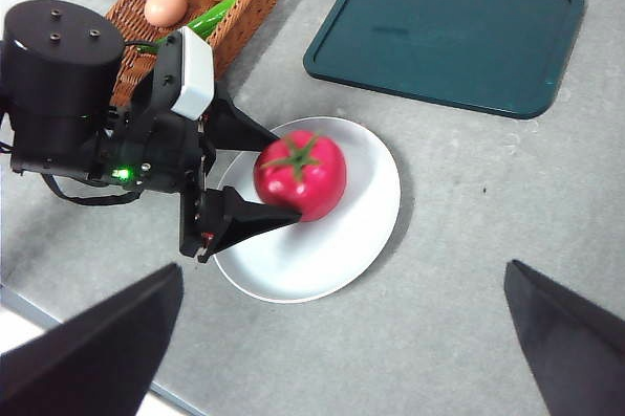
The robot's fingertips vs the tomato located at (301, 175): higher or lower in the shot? lower
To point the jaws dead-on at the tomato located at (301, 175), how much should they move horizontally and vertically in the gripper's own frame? left: 36 mm / down: 79 mm
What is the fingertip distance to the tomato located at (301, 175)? roughly 270 mm
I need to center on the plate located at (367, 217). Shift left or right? right
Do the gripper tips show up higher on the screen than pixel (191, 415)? yes
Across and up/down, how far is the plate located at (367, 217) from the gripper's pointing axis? right: 20 mm / down: 125 mm
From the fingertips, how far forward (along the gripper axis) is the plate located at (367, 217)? roughly 269 mm
